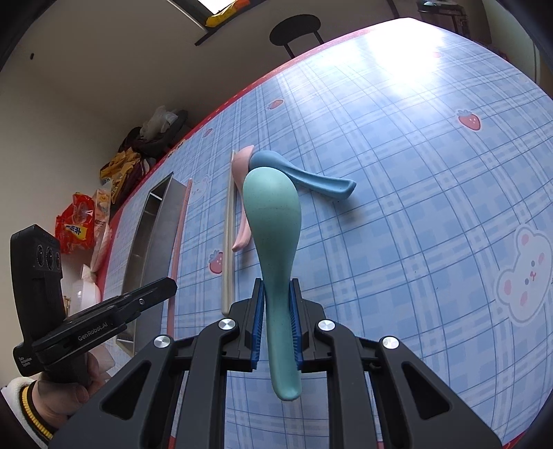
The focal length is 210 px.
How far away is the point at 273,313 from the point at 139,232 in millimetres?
317

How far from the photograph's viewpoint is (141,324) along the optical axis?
21.3cm

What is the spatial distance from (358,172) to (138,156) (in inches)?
42.81

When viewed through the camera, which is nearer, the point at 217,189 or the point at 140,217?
the point at 217,189

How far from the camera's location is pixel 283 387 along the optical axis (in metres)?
0.09

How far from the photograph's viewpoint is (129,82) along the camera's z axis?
30.60 inches

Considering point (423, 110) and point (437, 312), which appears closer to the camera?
point (437, 312)

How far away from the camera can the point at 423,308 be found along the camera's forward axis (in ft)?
0.33

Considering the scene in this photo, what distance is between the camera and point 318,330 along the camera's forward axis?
0.08 metres

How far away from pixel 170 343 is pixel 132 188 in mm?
955

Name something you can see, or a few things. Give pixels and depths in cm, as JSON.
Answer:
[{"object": "green spoon", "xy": [273, 221], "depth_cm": 11.4}]

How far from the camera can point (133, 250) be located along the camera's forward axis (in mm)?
304

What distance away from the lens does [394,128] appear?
15.9 cm

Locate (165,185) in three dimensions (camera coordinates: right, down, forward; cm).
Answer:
(-19.2, -7.8, 33.1)

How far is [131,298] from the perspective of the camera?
137mm

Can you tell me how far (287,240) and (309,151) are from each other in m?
0.13

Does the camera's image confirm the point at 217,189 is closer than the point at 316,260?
No

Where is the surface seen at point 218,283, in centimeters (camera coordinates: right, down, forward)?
(-5.8, 5.5, 20.7)
